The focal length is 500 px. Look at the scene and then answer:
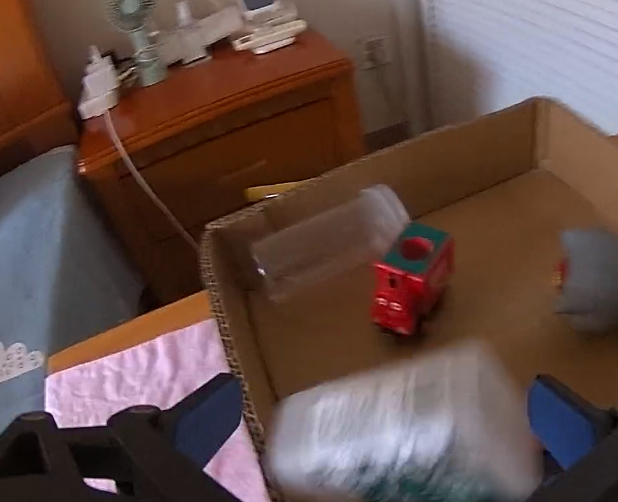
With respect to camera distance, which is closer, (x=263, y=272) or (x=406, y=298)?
(x=406, y=298)

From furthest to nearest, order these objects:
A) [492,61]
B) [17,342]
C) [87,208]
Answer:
[492,61]
[87,208]
[17,342]

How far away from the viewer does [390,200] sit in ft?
0.92

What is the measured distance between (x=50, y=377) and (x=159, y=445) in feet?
0.98

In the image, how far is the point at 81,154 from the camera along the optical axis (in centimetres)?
75.7

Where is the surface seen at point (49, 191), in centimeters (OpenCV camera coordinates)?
(-42.0, -9.6, 72.1)

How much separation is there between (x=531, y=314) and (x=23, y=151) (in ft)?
3.00

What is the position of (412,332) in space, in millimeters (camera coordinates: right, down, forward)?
(53, 42, 252)

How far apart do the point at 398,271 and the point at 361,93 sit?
3.625 feet

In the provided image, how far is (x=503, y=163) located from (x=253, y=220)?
18.1 cm

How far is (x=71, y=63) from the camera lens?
939 millimetres

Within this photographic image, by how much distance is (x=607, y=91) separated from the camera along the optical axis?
0.65 metres

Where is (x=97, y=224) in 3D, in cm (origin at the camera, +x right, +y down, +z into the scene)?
(-35.6, -4.5, 78.1)

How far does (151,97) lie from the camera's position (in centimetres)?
83.1

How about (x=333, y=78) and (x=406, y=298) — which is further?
(x=333, y=78)

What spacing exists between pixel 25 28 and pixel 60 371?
71.2cm

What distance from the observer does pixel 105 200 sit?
0.77 metres

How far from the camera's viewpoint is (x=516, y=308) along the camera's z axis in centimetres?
26.4

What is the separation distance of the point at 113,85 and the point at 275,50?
307mm

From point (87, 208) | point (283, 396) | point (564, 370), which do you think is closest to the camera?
point (564, 370)

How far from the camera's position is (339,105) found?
82.4 centimetres

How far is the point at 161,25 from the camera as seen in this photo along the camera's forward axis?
0.95m

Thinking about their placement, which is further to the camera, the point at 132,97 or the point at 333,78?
the point at 132,97
